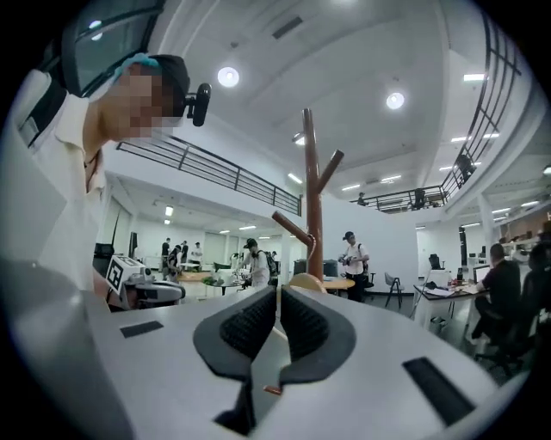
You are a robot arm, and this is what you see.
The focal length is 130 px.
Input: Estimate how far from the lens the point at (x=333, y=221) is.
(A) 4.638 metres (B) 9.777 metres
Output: A
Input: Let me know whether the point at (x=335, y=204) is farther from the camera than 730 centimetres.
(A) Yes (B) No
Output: B
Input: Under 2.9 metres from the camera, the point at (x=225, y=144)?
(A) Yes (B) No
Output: B
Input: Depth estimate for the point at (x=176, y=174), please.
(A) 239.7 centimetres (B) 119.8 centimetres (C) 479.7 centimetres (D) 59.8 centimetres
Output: A
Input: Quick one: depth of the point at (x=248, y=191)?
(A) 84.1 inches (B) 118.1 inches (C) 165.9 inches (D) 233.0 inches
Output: C
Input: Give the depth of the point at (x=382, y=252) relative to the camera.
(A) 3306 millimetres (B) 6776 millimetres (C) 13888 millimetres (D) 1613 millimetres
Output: A
